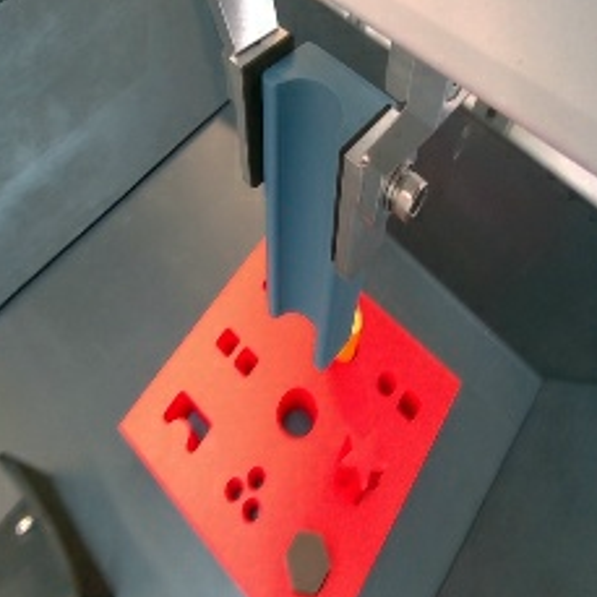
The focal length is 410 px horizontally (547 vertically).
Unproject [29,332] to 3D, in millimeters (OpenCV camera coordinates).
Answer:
(-311, 29, 462)

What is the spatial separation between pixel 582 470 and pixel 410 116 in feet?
1.20

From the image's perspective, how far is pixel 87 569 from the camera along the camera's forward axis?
35.1 centimetres

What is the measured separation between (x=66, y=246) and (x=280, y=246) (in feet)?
1.39

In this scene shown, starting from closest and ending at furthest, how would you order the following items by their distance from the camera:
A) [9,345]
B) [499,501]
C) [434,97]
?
1. [434,97]
2. [499,501]
3. [9,345]

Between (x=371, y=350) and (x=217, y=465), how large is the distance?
16.6 centimetres

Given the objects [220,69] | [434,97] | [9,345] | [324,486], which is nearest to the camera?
[434,97]

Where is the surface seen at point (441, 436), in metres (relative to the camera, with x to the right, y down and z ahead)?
(0.148, 0.107, 0.425)

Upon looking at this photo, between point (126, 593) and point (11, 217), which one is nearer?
point (126, 593)

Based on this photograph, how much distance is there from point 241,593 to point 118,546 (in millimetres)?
122

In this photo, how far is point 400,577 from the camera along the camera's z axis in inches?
14.89

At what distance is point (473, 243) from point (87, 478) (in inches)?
17.34

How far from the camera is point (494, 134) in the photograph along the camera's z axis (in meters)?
0.38

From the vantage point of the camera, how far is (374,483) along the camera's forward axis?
1.162 ft

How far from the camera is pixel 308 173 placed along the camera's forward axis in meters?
0.15

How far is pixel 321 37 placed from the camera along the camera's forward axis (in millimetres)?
464

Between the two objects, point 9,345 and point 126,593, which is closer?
point 126,593

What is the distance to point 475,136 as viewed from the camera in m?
0.39

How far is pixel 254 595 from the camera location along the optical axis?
329 mm

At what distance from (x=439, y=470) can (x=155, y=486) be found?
0.28m

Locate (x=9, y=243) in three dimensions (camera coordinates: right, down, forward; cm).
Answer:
(-34.0, -4.8, 46.5)

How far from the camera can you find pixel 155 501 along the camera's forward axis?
15.72 inches

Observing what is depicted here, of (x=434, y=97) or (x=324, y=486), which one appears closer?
(x=434, y=97)
